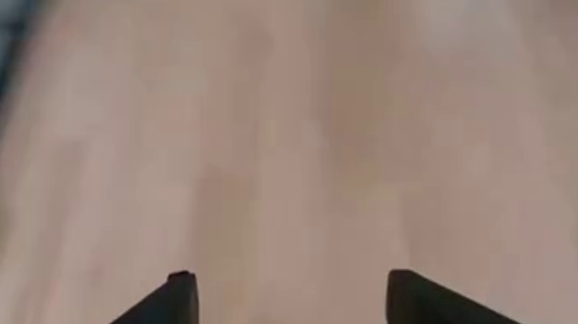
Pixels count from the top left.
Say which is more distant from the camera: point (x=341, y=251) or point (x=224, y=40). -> point (x=224, y=40)
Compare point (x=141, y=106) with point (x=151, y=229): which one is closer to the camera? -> point (x=151, y=229)
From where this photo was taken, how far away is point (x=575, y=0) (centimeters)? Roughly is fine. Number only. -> 40
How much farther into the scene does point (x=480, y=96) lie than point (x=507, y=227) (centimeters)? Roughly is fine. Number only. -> 5
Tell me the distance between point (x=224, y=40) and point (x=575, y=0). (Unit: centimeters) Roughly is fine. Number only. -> 26
